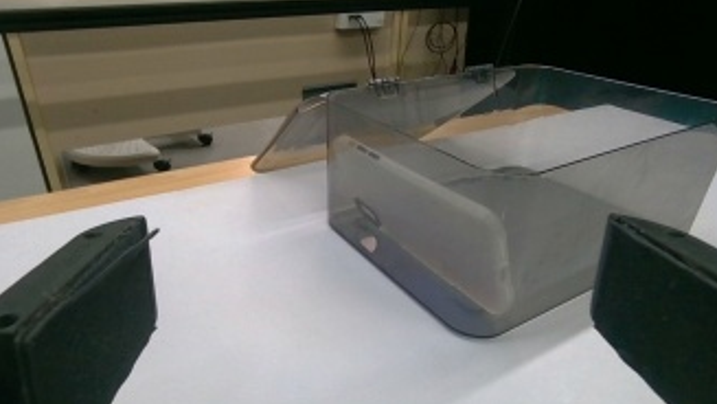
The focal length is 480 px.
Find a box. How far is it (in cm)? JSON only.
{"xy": [465, 203], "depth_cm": 22.4}
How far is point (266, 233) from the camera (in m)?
0.35
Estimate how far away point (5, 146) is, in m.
1.20
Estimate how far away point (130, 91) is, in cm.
131.6
